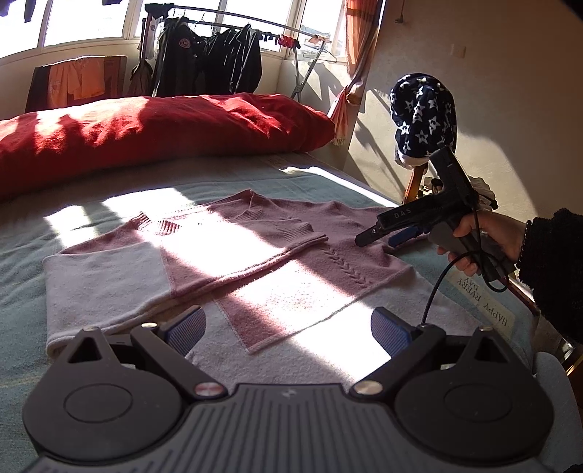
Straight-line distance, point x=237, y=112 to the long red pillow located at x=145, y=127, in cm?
32.5 cm
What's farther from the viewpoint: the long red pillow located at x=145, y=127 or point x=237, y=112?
Point x=237, y=112
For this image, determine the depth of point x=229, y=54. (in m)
1.595 m
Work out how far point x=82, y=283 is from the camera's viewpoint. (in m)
0.233 m
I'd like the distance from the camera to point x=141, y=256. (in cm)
29.7 cm
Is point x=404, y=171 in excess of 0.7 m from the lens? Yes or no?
Yes
